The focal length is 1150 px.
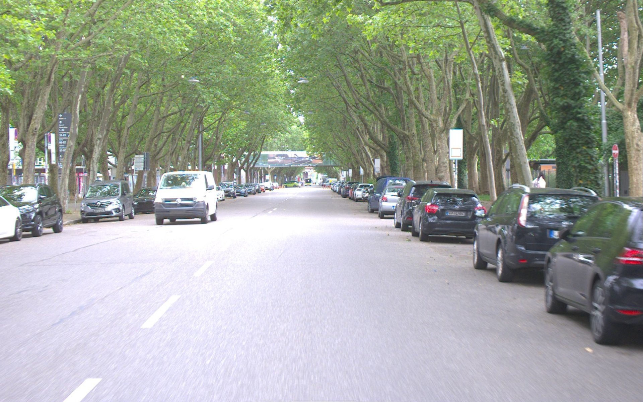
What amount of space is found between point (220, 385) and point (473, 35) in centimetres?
4107

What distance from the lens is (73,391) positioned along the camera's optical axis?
8.27 m

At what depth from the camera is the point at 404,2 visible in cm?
3451

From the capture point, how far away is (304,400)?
7.99m

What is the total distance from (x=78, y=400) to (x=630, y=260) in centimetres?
543

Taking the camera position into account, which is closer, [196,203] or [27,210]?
[27,210]

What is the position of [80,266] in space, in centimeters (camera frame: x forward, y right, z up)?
(1990, -415, -119)

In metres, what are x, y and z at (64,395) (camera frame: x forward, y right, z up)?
(8.15, -1.81, -1.40)

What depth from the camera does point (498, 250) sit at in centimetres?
1918

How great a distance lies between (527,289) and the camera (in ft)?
55.7

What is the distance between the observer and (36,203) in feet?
112

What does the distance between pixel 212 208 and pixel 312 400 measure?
3389cm

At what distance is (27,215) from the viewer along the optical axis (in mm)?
31693

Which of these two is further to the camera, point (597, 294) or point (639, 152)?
point (639, 152)

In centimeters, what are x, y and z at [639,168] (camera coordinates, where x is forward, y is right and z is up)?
(4762, 1330, 118)

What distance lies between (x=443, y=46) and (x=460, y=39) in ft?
5.90

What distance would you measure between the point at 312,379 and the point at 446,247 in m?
18.2

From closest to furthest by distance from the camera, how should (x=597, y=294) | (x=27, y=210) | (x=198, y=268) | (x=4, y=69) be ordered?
(x=597, y=294)
(x=198, y=268)
(x=27, y=210)
(x=4, y=69)

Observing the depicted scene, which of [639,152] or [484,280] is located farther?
[639,152]

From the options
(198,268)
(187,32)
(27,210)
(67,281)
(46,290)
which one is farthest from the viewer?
(187,32)

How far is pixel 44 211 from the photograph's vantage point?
34.0 metres

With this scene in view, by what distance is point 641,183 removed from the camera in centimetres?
4763

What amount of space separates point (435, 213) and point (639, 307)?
1937 cm
